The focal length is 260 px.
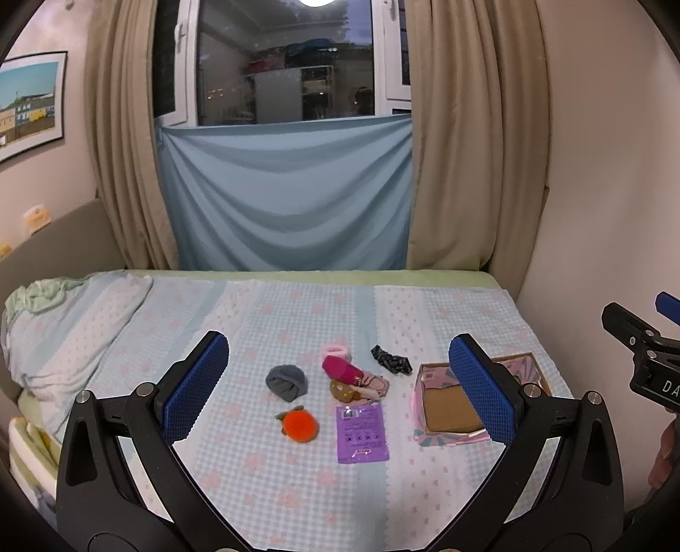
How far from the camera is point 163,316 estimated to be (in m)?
0.840

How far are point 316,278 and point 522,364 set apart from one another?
0.830 metres

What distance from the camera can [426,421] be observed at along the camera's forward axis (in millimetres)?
426

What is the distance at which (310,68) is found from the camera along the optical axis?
36.51 inches

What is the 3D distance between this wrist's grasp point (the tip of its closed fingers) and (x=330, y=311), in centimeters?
78.2

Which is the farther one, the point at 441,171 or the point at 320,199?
the point at 320,199

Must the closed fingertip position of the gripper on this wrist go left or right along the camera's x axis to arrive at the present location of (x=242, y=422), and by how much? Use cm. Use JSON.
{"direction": "left", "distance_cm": 23.1}

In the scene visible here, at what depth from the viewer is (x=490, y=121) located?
2.292ft

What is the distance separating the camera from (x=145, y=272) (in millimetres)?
1121

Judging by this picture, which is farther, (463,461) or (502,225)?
(502,225)

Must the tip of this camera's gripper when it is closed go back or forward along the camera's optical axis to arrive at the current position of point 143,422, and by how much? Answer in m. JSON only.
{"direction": "back", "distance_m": 0.082}

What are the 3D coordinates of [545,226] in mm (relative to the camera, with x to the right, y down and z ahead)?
(814, -147, 790)

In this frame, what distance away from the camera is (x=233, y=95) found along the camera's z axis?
1001 mm

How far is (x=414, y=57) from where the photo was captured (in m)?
0.702

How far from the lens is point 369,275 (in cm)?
110.0

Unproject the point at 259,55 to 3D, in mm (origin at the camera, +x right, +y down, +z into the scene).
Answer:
(-374, -977, 899)

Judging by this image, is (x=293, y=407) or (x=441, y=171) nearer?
(x=293, y=407)

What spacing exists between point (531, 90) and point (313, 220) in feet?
3.566

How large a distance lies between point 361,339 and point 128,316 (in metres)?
0.931

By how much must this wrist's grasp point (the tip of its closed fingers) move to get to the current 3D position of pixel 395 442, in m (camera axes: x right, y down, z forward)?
(0.127, 0.364, 0.343)

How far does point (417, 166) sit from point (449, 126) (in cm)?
20.2

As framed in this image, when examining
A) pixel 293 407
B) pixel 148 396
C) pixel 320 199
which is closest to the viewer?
pixel 148 396

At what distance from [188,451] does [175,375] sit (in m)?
0.601

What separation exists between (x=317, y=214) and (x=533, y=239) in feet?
3.111

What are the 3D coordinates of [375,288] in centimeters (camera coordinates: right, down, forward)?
(14.4, 10.0, 101.5)

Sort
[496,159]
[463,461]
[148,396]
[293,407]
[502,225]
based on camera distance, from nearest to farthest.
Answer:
[148,396], [463,461], [293,407], [496,159], [502,225]

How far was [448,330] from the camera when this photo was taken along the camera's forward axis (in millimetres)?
788
